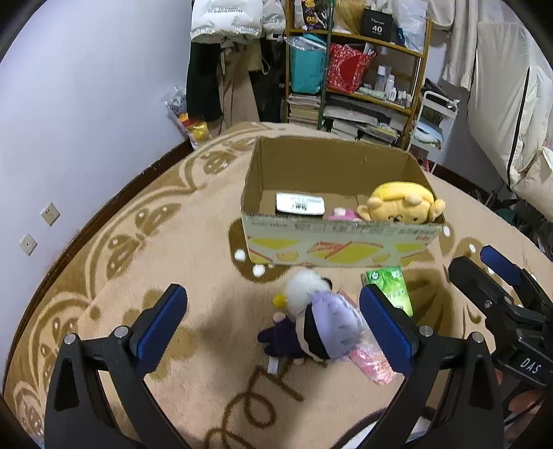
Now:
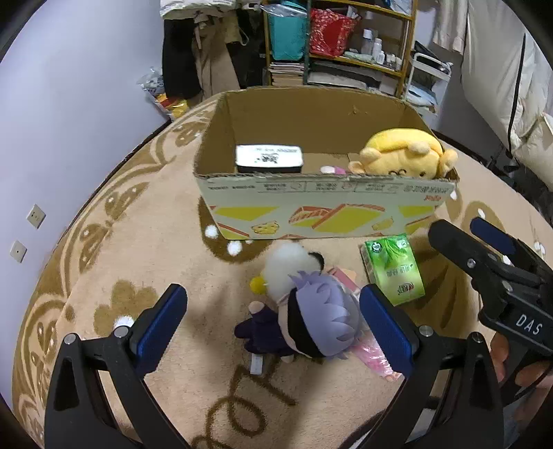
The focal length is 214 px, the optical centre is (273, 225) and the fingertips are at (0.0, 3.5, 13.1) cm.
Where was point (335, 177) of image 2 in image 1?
[347, 222]
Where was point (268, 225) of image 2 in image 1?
[290, 253]
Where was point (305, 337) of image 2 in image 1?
[317, 341]
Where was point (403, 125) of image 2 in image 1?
[404, 176]
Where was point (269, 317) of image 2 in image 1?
[289, 325]
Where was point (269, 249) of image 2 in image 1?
[288, 273]
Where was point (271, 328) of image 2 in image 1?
[290, 334]
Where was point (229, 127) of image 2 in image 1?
[260, 169]
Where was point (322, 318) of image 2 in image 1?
[331, 326]
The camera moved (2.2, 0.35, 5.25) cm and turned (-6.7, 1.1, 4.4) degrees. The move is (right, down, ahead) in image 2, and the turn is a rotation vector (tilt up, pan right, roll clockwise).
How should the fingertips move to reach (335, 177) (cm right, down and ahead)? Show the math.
Same point in image 1: (347, 222)
Lens distortion: too large to triangulate
Estimated depth ≈ 14.4 cm
Right of the camera ≈ 4.4 cm
Down from the camera ≈ -3.4 cm
From the fingertips = (right, down, depth) − fingertips = (4.4, -3.4, 14.4) − (0.0, 3.5, 13.1) = (4.4, -6.9, 1.3) cm
Is that point where the fingertips would close? no
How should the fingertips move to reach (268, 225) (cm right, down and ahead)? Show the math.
Same point in image 1: (290, 253)
Lens distortion: small
Corrected for the turn = (290, 253) rotated by (6.7, -1.1, -4.4) degrees = (287, 227)
Disparity in x = 287 − 268 = 19 px
Pixels from centre = 287 − 273 = 14 px
Depth = (focal length × move right − pixels from centre × move ahead) ÷ disparity = (214 × 2.2 − 14 × 5.25) ÷ 19 = (470.8 − 73.5) ÷ 19 = 397.3 ÷ 19 = 20.9 cm
Right of the camera = (x − centre x) × depth ÷ focal length = (268 − 273) × 20.9 ÷ 214 = -0.5 cm
Down from the camera = (y − centre y) × depth ÷ focal length = (225 − 225) × 20.9 ÷ 214 = 0.0 cm
From the fingertips = (right, down, depth) − fingertips = (-0.5, 0.0, 20.9) − (0.0, 3.5, 13.1) = (-0.5, -3.5, 7.8) cm
Is that point where the fingertips would close? no
